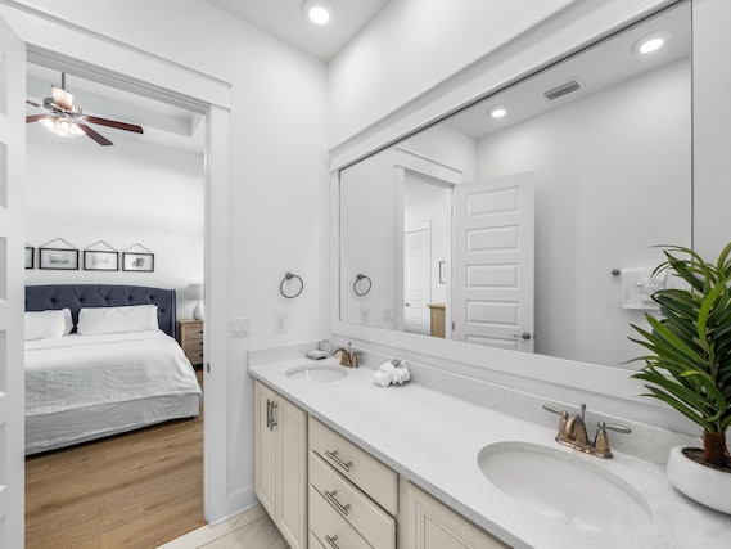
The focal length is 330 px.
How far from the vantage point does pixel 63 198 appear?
13.9ft

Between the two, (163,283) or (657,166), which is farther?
(163,283)

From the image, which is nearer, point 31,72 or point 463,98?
point 463,98

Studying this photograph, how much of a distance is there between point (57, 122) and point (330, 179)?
2.49m

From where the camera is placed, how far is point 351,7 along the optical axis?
1833mm

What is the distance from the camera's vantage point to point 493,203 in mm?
1345

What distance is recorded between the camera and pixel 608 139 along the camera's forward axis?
1.03m

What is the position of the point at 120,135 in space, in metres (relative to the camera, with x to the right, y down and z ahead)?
(-3.18, -1.81, 4.48)

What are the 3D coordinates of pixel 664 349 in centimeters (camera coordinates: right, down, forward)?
(70, 17, 75)

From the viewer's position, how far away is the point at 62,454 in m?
2.61

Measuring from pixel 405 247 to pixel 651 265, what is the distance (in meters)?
1.08

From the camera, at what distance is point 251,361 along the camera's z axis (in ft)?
6.30

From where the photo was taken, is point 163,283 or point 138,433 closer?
point 138,433

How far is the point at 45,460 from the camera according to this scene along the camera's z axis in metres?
2.51

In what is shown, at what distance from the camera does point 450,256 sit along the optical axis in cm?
155

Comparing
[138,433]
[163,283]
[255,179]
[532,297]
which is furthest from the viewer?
[163,283]

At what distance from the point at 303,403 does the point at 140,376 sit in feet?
7.80

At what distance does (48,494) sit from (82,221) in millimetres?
3398

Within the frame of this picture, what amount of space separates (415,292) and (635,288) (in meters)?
0.94

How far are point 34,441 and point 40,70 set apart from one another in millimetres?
3281

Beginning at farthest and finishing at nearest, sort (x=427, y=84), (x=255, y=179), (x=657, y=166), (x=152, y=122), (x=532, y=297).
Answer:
(x=152, y=122)
(x=255, y=179)
(x=427, y=84)
(x=532, y=297)
(x=657, y=166)

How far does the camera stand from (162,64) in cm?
170

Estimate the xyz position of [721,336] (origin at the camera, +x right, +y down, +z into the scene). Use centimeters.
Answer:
(76, 13, 68)
